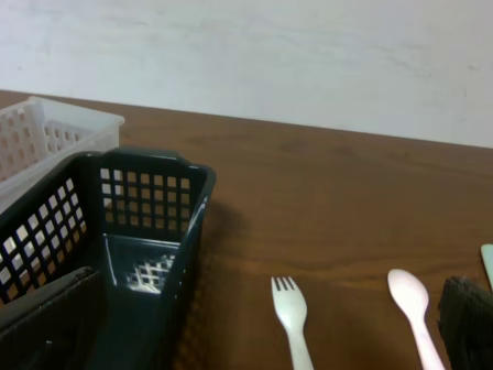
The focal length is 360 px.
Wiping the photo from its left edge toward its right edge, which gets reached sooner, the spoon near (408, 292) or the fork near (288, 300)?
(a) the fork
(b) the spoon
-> (a) the fork
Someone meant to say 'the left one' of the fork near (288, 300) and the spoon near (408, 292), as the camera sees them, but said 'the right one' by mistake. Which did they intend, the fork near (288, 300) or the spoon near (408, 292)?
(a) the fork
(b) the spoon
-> (a) the fork
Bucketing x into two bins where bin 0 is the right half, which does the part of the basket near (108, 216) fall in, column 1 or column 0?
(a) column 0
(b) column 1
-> (b) column 1
